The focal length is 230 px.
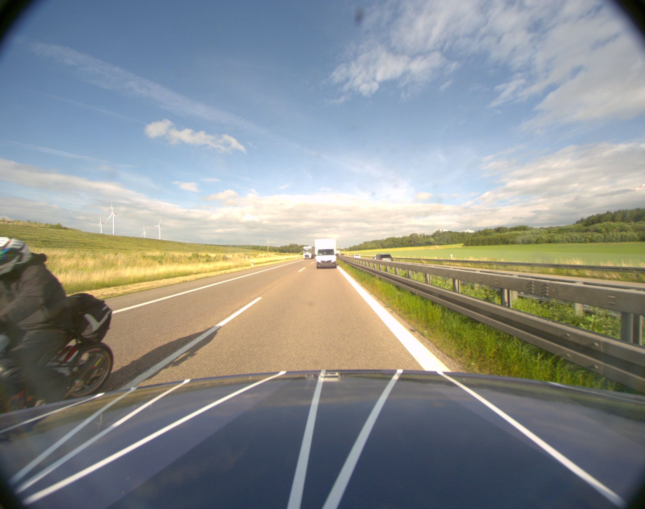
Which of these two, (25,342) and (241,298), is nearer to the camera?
(25,342)

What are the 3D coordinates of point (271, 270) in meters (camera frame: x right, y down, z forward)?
(-5.40, 1.41, 23.41)

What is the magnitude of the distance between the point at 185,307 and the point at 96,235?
75.4 meters

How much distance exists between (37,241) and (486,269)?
61.7 m

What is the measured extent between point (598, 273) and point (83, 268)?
125 feet

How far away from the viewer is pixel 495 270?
21026mm

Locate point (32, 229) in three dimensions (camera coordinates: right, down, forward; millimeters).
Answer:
(-61523, -5867, 47851)

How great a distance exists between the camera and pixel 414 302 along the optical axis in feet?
20.0

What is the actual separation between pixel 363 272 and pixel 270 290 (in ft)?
19.1

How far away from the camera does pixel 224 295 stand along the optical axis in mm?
9607

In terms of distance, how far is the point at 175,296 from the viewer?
10051 millimetres

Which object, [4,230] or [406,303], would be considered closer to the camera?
[406,303]

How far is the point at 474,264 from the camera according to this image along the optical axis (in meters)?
24.7

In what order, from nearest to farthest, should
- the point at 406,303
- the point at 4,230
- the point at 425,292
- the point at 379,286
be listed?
the point at 425,292, the point at 406,303, the point at 379,286, the point at 4,230

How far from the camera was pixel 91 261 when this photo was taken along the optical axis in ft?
79.4

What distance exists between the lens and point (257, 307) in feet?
23.8

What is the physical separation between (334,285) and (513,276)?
13.0 metres

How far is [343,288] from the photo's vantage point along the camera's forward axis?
416 inches

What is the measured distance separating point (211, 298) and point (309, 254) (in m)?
61.9

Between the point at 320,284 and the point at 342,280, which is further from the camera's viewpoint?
the point at 342,280

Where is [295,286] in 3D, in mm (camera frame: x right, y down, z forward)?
(-1436, 1507, 11591)

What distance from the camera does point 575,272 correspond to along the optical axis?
48.3ft

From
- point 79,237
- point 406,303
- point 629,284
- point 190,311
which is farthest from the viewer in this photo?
point 79,237
